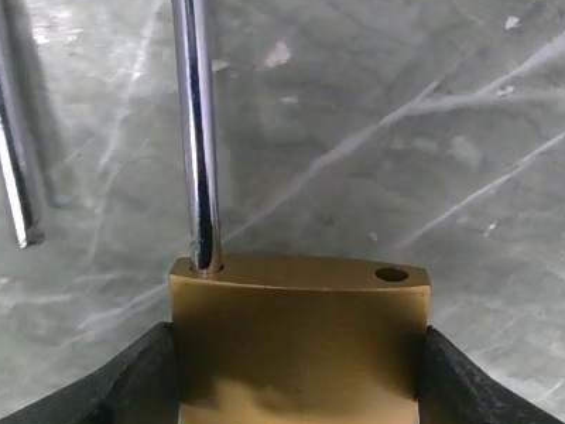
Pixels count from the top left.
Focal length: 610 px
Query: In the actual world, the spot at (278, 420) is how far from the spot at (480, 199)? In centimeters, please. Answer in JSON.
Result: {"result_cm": 7.2}
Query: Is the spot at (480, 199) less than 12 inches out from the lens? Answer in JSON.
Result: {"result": true}
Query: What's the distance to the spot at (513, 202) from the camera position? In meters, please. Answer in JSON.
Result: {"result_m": 0.148}
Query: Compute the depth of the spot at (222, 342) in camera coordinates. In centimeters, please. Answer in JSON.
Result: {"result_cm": 13.4}
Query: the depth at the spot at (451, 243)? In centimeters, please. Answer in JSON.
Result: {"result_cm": 15.4}
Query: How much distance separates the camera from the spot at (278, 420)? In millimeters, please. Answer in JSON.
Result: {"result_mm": 139}
